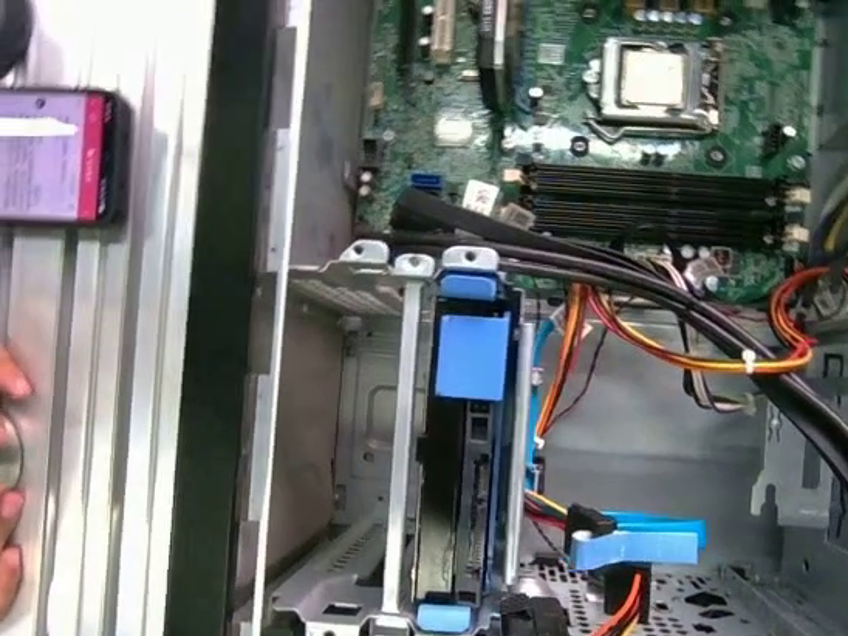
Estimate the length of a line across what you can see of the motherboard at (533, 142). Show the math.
Actual size: about 24.5 cm
Edges: (366, 137), (806, 152)
Size in pixels = sqrt((806 - 366)^2 + (152 - 137)^2) = 440 px
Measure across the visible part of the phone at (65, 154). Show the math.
Actual size: about 7.9 cm
Edges: (65, 88), (65, 225)
Size in pixels = 225 - 88 = 137 px
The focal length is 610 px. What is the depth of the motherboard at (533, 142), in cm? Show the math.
Depth = focal length * actual size / size in pixels = 610 * 24.5 / 440 = 34.0 cm
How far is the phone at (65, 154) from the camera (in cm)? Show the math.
Depth = focal length * actual size / size in pixels = 610 * 7.9 / 137 = 35.2 cm
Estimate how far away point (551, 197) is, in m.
0.333
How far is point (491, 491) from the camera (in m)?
0.202
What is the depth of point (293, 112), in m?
0.190
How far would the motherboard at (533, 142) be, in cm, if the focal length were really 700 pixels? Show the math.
Depth = focal length * actual size / size in pixels = 700 * 24.5 / 440 = 39.0 cm
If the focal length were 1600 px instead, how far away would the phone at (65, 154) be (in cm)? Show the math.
Depth = focal length * actual size / size in pixels = 1600 * 7.9 / 137 = 92.3 cm
